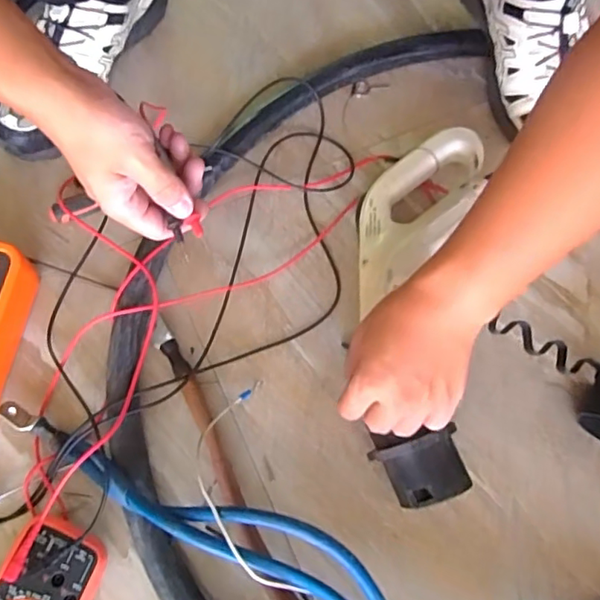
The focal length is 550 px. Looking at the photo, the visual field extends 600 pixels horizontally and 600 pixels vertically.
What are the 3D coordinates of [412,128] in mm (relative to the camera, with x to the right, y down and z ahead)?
(125, -196, 645)

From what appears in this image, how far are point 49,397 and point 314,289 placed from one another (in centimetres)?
28.4

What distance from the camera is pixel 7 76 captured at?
31.2 centimetres

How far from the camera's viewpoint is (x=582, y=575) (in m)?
0.536

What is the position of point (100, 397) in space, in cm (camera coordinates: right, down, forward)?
(-19.4, 9.4, 51.5)

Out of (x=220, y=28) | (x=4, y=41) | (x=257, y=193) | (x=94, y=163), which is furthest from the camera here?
(x=220, y=28)

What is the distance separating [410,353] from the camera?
0.402m

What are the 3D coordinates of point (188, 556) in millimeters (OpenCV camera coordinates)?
(-100, 227, 481)

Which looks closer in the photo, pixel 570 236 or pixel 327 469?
pixel 570 236

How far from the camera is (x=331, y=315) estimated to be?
0.567 metres

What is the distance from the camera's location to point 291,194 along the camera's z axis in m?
0.600

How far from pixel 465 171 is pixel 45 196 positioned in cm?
45.3

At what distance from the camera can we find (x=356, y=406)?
430 millimetres

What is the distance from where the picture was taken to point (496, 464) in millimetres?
545

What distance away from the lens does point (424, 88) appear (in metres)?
0.671

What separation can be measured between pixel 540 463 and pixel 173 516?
35.1 centimetres

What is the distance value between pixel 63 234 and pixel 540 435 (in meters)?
0.517

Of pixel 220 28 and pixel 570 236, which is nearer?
pixel 570 236

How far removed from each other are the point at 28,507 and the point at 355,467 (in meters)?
0.301

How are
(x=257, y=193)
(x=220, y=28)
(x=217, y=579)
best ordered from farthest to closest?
(x=220, y=28) → (x=257, y=193) → (x=217, y=579)

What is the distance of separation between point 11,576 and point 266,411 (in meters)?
0.255

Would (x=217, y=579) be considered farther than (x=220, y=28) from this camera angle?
No

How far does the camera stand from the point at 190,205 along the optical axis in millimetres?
396
